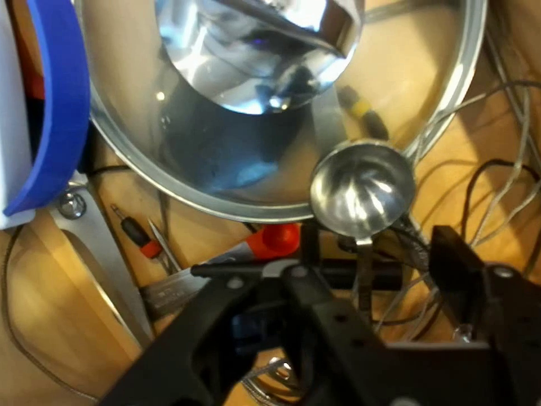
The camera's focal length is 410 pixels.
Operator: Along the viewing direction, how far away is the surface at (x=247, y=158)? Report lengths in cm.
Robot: 19.1 cm
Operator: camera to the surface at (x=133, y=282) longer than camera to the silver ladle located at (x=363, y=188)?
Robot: yes
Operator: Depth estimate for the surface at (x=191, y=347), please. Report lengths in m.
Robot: 0.092 m
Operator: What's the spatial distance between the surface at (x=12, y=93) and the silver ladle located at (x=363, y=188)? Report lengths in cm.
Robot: 15.0 cm
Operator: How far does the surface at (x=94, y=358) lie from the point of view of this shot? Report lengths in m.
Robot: 0.209 m
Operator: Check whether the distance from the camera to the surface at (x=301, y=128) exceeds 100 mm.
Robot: yes
